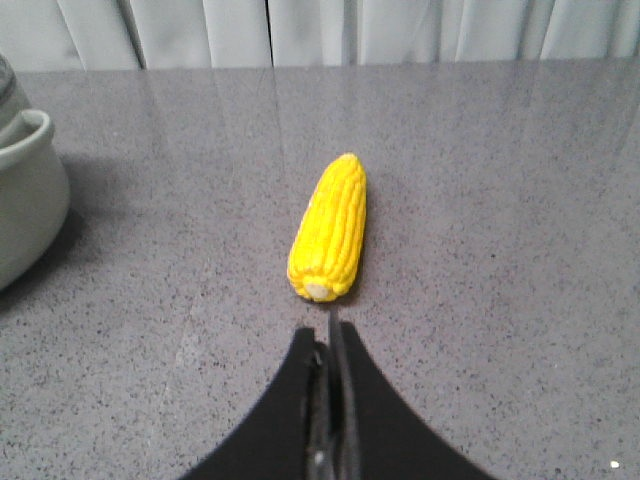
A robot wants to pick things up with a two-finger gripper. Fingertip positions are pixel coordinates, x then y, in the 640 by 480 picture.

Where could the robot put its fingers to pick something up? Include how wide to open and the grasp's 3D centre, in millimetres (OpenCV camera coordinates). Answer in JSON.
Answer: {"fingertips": [[297, 223], [377, 231]], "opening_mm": 69, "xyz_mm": [17, -1, 416]}

